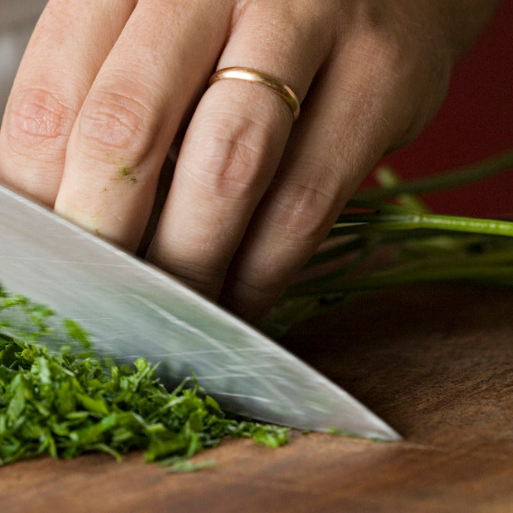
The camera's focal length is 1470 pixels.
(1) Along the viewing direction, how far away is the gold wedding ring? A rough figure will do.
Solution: 13 in
